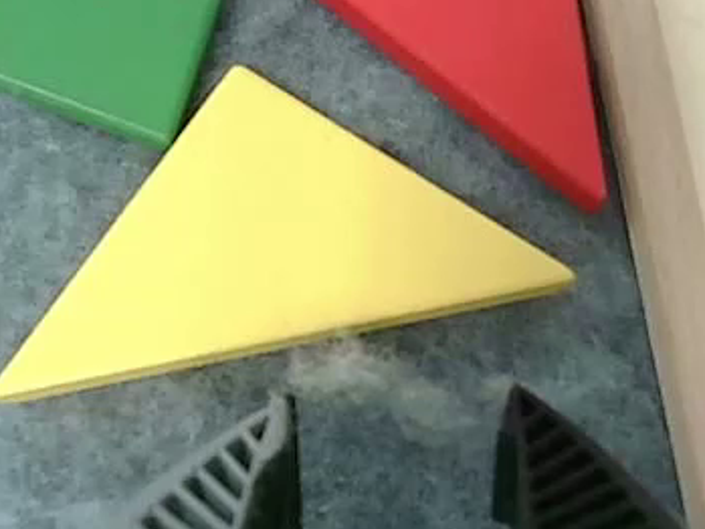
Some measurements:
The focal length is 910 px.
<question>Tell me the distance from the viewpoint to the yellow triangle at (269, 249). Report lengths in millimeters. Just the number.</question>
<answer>149</answer>
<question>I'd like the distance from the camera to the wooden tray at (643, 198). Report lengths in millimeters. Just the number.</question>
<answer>159</answer>
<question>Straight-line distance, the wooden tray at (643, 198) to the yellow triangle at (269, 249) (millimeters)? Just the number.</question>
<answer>66</answer>
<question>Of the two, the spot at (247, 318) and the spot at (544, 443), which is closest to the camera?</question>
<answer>spot at (544, 443)</answer>
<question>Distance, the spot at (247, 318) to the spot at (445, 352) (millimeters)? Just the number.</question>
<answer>35</answer>
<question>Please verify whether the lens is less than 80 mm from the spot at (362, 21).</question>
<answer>no</answer>
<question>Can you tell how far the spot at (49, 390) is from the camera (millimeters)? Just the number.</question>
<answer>147</answer>
